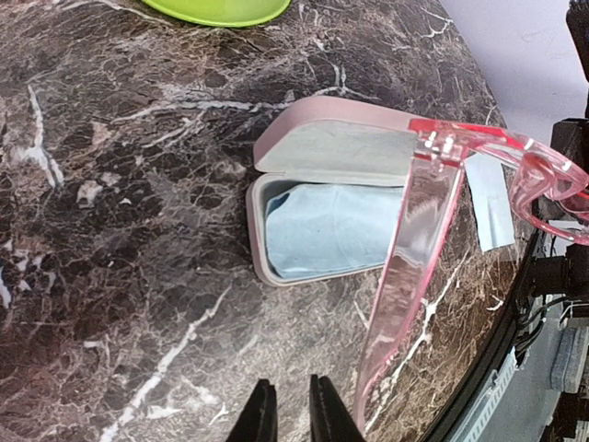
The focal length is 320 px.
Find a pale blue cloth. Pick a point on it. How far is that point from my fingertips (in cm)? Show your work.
Where the fingertips would meet: at (294, 389), depth: about 9.2 cm
Pale blue cloth: at (326, 229), depth: about 21.8 cm
Ahead = object depth - fingertip depth = 21.8 - 9.2 = 12.6 cm
Right of the fingertips: about 2.5 cm
Down from the fingertips: about -4.9 cm
Straight-line distance = sqrt(ahead^2 + right^2 + down^2) = sqrt(12.6^2 + 2.5^2 + (-4.9)^2) = 13.7 cm
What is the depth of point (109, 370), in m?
0.141
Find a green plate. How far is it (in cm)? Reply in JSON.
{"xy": [212, 13], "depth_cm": 19.6}
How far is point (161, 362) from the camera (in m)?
0.156
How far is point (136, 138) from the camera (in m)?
0.168
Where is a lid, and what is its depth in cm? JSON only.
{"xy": [328, 133], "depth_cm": 14.9}
